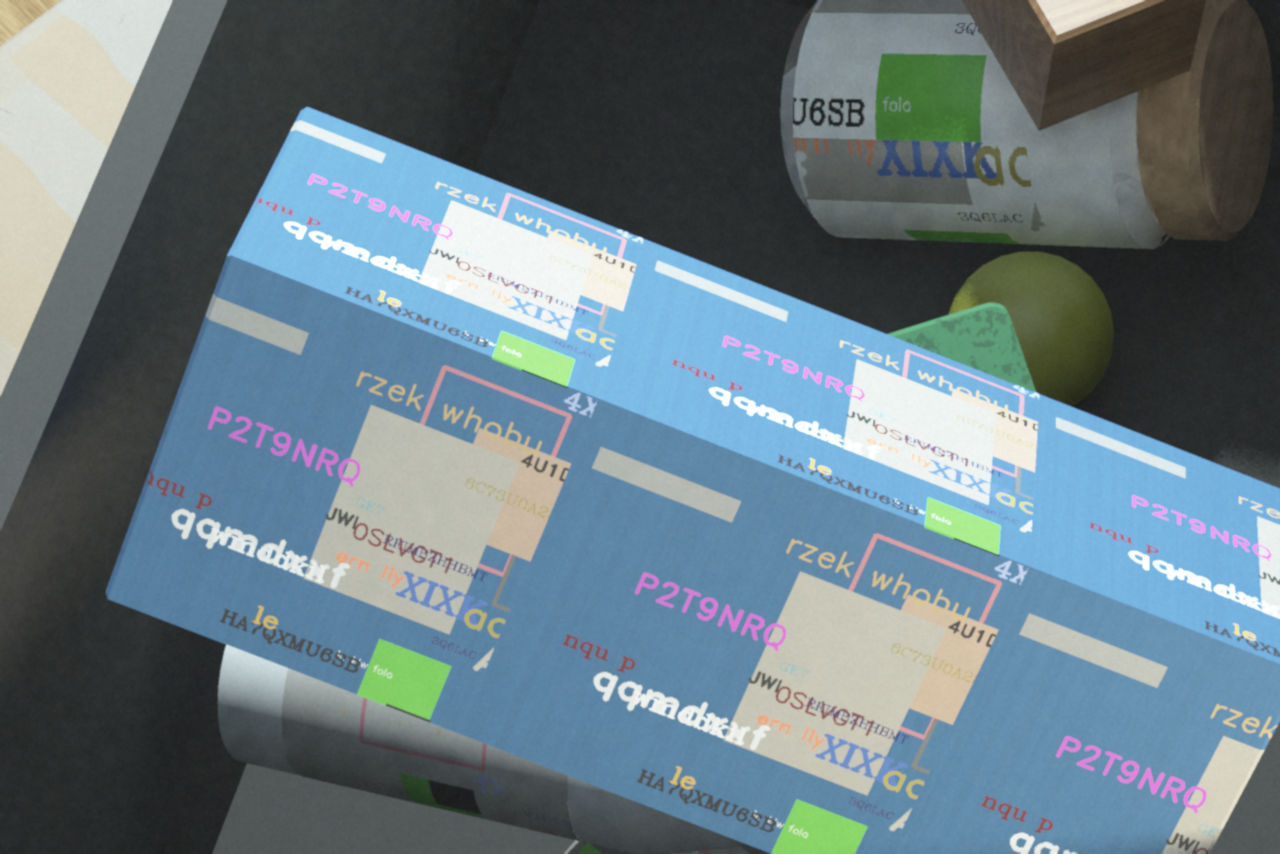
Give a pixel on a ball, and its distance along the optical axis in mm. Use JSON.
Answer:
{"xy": [1048, 319], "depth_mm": 959}

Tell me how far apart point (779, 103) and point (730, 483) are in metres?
0.362

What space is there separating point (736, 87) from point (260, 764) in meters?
0.256

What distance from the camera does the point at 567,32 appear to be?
105.0 centimetres

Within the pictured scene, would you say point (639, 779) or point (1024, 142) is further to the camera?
point (1024, 142)

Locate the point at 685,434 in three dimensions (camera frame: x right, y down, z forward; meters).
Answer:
(0.008, 0.001, 0.684)

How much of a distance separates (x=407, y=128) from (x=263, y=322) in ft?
0.906

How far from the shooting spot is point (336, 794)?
37.37 inches

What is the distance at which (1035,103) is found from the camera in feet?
3.012

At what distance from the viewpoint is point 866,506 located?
2.250ft

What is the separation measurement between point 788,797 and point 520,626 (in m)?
0.056

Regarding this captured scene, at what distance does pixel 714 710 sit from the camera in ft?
2.317

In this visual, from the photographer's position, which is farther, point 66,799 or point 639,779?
point 66,799

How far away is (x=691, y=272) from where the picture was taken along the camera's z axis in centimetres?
73.8

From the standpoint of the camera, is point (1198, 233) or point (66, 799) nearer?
point (66, 799)

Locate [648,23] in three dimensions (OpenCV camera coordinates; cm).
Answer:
(0.2, -10.4, 105.0)

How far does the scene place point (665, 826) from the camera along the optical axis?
2.720 feet

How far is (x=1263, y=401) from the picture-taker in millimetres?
990
